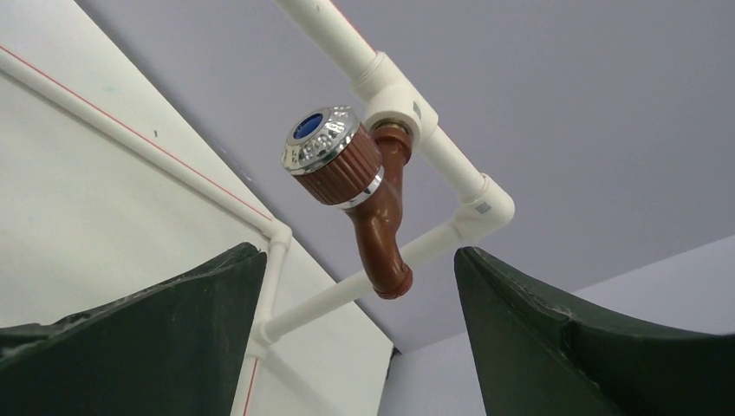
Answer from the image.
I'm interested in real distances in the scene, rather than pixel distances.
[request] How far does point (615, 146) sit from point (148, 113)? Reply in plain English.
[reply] Roughly 26.7 inches in a straight line.
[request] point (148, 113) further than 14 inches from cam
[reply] yes
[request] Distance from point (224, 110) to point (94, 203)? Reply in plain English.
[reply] My estimate is 9.7 inches.
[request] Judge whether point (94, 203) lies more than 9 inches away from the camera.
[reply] yes
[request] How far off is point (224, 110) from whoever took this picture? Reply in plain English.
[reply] It's roughly 24.2 inches from the lens.
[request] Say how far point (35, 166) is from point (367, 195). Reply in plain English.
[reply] That's roughly 17.8 inches.
